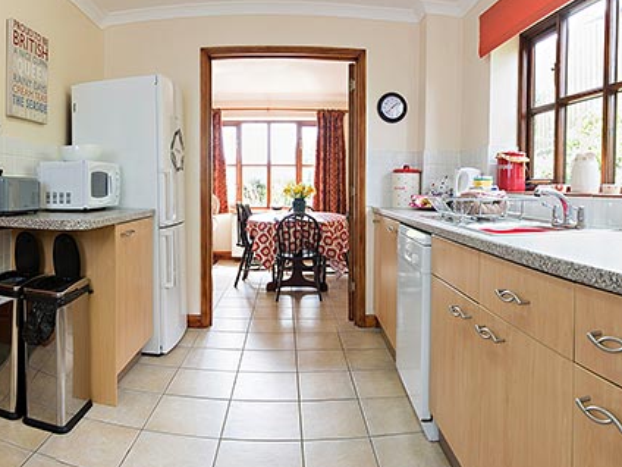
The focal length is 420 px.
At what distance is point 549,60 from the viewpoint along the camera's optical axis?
2606 millimetres

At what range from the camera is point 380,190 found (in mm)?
3316

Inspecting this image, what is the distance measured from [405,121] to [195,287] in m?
2.05

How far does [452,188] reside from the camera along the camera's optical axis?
3.18 meters

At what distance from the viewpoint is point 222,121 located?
647 cm

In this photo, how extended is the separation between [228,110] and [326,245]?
321 centimetres

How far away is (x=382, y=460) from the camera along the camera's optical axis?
1740mm

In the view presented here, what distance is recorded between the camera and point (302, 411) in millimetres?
2070

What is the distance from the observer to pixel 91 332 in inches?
77.2

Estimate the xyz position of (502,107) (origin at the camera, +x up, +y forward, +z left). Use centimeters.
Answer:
(81, 282, -120)

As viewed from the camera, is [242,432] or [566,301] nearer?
[566,301]

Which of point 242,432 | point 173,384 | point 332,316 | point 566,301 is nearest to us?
point 566,301

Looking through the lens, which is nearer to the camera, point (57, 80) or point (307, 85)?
point (57, 80)

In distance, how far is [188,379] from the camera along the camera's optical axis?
7.65ft

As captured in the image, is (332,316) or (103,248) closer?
(103,248)

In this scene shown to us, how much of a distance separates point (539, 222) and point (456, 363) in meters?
0.97

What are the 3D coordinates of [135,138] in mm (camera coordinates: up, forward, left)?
(582, 2440, 1081)

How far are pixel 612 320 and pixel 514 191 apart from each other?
6.09 feet

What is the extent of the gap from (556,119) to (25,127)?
9.73 feet

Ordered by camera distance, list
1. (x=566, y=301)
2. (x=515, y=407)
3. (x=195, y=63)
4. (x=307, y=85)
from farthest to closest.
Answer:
(x=307, y=85) > (x=195, y=63) > (x=515, y=407) > (x=566, y=301)

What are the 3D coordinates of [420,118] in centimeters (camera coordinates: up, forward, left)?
(88, 326, -81)

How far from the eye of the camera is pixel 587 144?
2.28m

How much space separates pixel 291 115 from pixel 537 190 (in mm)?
4989
